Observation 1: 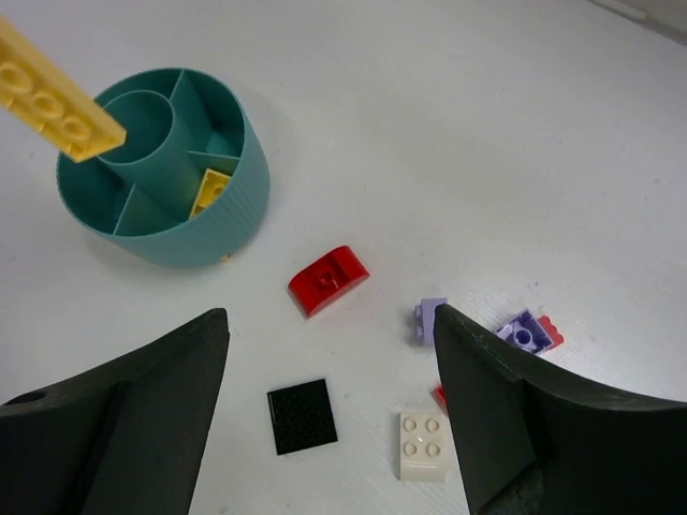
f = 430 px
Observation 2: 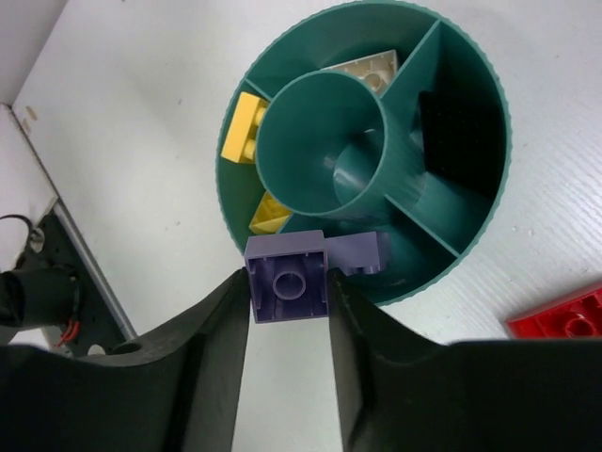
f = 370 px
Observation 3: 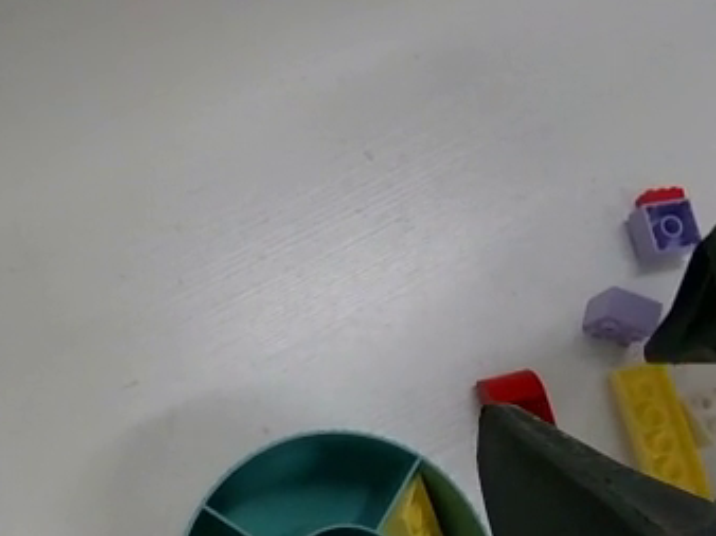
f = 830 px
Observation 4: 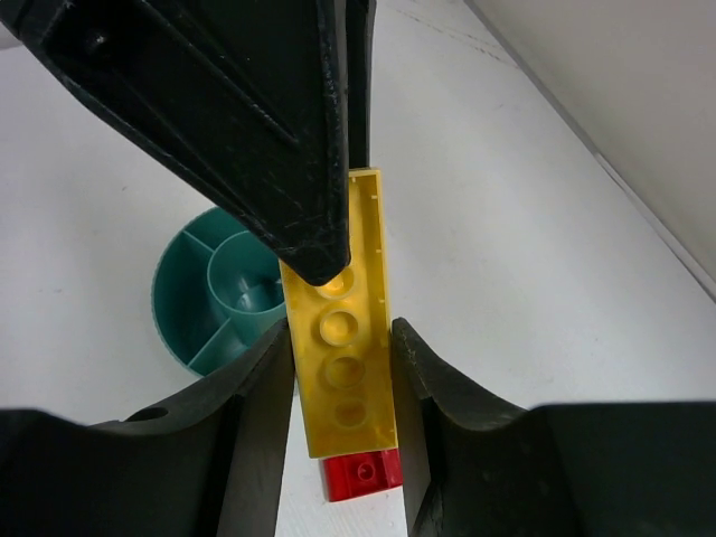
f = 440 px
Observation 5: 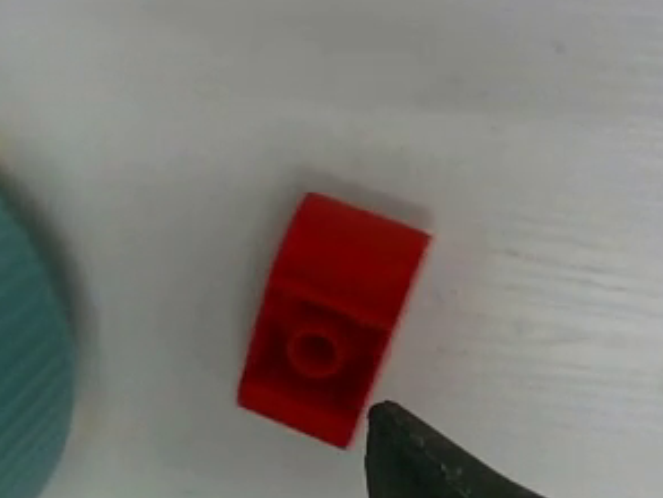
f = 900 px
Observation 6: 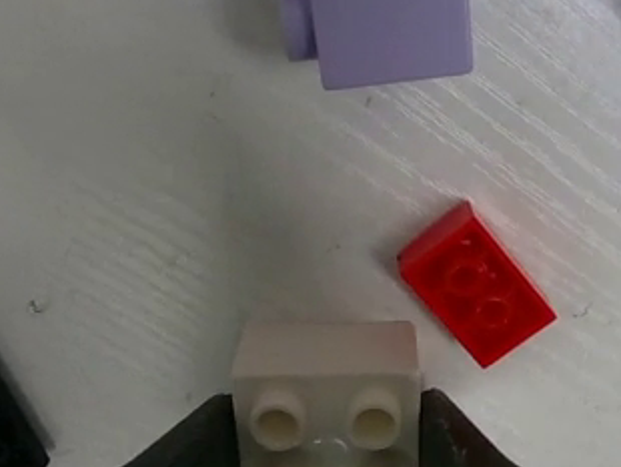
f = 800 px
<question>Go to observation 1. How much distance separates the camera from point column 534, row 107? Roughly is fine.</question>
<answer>0.40 metres</answer>
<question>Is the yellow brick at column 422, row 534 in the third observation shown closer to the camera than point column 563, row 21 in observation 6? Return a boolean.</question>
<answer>false</answer>
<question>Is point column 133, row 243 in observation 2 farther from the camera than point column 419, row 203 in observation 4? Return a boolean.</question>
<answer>false</answer>
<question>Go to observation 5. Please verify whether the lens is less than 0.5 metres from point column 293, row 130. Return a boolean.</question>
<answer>true</answer>
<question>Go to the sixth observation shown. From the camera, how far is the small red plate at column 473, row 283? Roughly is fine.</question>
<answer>0.13 metres</answer>
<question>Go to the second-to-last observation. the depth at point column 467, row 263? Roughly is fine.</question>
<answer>0.22 metres</answer>
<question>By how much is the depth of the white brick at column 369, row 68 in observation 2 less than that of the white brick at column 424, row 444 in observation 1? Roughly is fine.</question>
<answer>0.08 metres</answer>
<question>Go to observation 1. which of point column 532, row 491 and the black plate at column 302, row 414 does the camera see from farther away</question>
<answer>the black plate at column 302, row 414</answer>
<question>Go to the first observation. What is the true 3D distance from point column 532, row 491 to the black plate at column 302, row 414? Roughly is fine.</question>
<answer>0.27 metres</answer>
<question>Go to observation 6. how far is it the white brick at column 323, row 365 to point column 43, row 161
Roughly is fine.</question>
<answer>0.06 metres</answer>
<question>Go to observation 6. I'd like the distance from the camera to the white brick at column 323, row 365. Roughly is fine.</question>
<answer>0.13 metres</answer>
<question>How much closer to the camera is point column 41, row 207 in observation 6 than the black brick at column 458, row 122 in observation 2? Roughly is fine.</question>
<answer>0.05 metres</answer>
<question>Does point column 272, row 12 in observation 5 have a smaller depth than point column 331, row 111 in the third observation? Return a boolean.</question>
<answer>true</answer>
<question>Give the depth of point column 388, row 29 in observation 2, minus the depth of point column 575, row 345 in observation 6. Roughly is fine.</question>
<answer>0.05 metres</answer>
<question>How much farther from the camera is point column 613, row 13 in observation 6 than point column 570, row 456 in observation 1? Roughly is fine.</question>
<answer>0.07 metres</answer>
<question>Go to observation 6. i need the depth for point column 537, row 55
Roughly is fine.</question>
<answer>0.13 metres</answer>
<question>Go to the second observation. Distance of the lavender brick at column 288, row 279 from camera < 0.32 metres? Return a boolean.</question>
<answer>true</answer>
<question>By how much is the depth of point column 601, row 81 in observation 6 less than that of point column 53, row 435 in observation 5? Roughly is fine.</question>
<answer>0.11 metres</answer>
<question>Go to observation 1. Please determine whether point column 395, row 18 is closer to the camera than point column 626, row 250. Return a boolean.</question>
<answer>false</answer>
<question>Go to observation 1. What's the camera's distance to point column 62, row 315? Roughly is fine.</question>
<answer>0.38 metres</answer>
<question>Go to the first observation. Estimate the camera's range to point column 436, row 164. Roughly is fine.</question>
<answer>0.39 metres</answer>
